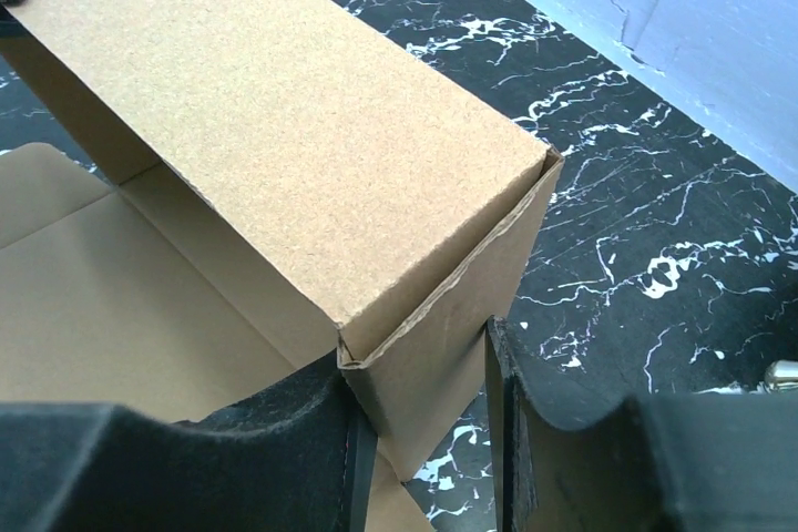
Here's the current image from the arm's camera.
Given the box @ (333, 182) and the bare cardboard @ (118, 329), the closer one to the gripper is the box.
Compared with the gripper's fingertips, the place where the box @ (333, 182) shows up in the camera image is higher.
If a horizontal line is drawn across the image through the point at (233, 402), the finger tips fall above it.
